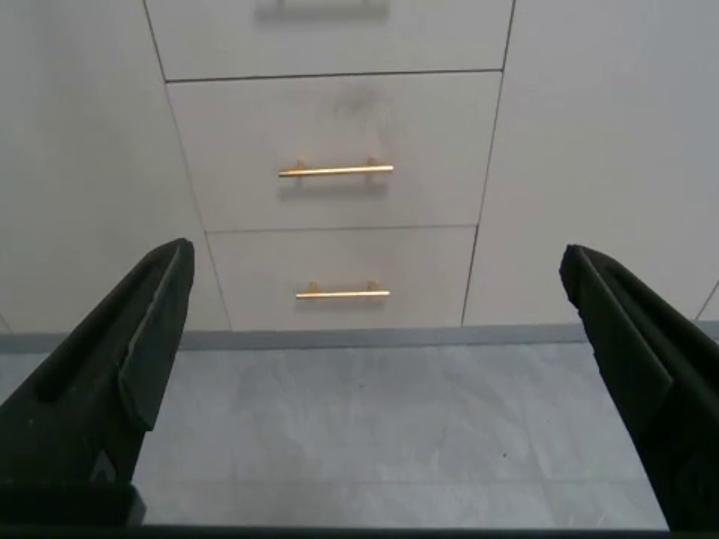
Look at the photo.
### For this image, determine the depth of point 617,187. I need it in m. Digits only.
0.678

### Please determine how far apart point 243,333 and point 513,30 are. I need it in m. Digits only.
0.658

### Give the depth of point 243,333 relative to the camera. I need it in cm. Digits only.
91.2

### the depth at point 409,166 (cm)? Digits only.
64.3

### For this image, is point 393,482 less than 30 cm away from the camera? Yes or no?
no

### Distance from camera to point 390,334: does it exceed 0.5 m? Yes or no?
yes

